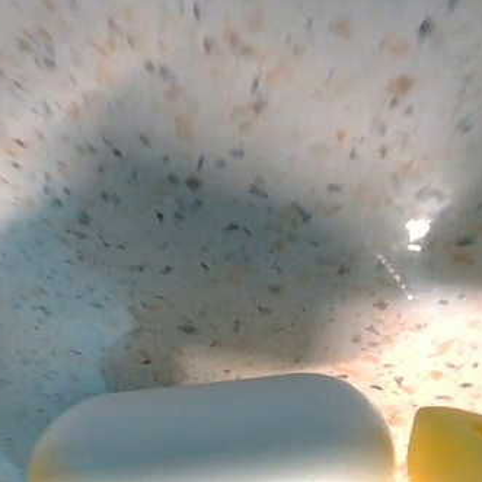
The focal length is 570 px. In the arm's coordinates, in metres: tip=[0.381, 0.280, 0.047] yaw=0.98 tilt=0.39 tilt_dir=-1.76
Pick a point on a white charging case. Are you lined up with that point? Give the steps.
White charging case: pixel (252, 472)
Where the gripper would land: (196, 436)
Offset right in the picture ≈ 0.011 m
Offset up in the picture ≈ 0.003 m
Picture right, in the arm's axes = (cos(yaw), sin(yaw)) = (cos(0.98), sin(0.98)) = (0.557, 0.830)
Picture up, in the arm's axes = (-sin(yaw), cos(yaw)) = (-0.830, 0.557)
Move = offset right · picture right + offset up · picture up = 0.011 · (0.557, 0.830) + 0.003 · (-0.830, 0.557) = (0.004, 0.011) m
Target = tip + move = (0.381, 0.280) + (0.004, 0.011) = (0.385, 0.291) m
Distance to move = √(0.004² + 0.011²) = 0.012 m
Lined up (within 0.02 m)? 0.012 < 0.02, so yes
